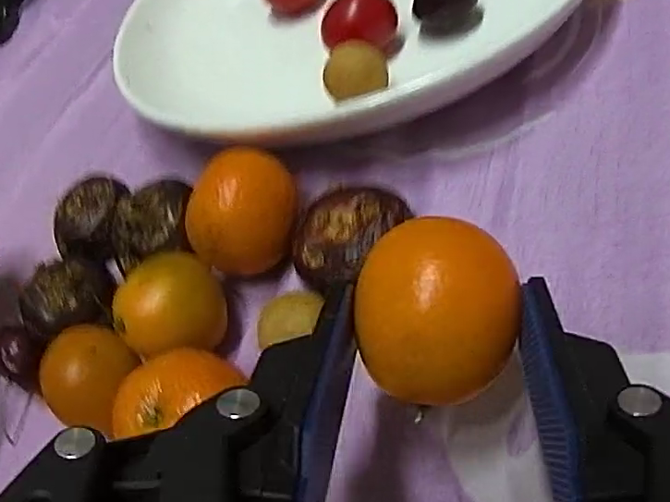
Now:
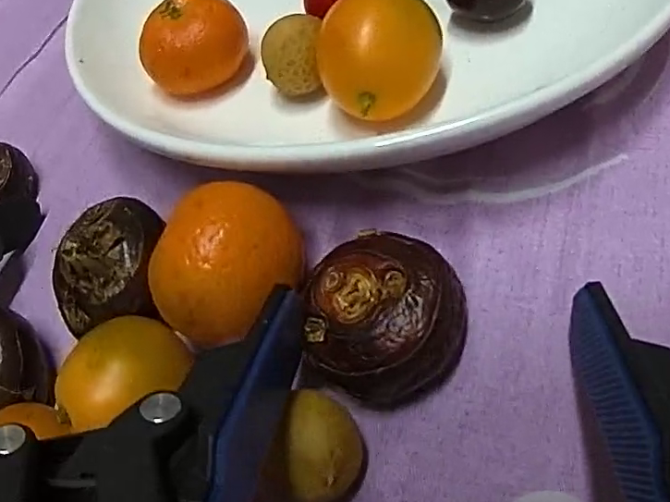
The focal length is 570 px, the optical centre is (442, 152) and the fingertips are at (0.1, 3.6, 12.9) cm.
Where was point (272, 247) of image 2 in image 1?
[272, 191]
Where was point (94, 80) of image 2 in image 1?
[140, 94]
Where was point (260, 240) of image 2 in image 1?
[262, 185]
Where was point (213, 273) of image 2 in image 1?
[230, 210]
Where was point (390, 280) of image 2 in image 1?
[363, 208]
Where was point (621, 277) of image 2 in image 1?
[547, 202]
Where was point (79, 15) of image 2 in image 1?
[122, 51]
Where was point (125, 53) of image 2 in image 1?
[163, 75]
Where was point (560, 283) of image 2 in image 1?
[498, 212]
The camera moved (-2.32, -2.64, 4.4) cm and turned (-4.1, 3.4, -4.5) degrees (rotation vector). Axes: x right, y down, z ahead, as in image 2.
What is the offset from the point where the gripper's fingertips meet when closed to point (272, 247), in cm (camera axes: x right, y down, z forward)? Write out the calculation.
In image 1: (272, 191)
Lens distortion: small
With the camera's turn undone = (272, 191) rotated by (4.1, -3.4, 4.5) degrees = (234, 136)
Parallax in y = 136 − 247 = -111 px
Pixels from centre = 136 − 152 = -16 px
Depth = (focal length × move down − pixels from centre × move ahead) / parallax = (570 × (-2.64) − (-16) × 4.4) / (-111) = (-1504.8 − (-70.4)) / (-111) = -1434.4 / (-111) = 12.9 cm
Right of the camera ≈ -4.0 cm
Down from the camera ≈ 2.2 cm
Offset = (right, down, depth) − fingertips = (-4.0, 2.2, 12.9) − (0.1, 3.6, 12.9) = (-4.1, -1.4, 0.0) cm
Would the fingertips close on that exact spot? maybe
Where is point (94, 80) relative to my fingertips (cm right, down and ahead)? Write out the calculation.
In image 1: (140, 94)
Lens distortion: noticeable, but triangulation still works here
With the camera's turn undone = (140, 94) rotated by (4.1, -3.4, 4.5) degrees = (99, 24)
Parallax in y = 24 − 80 = -56 px
Pixels from centre = 24 − 152 = -128 px
Depth = (focal length × move down − pixels from centre × move ahead) / parallax = (570 × (-2.64) − (-128) × 4.4) / (-56) = (-1504.8 − (-563.2)) / (-56) = -941.6 / (-56) = 16.8 cm
Right of the camera ≈ -11.9 cm
Down from the camera ≈ -2.4 cm
Offset = (right, down, depth) − fingertips = (-11.9, -2.4, 16.8) − (0.1, 3.6, 12.9) = (-12.0, -6.0, 3.9) cm
Would the fingertips close on that exact spot? no
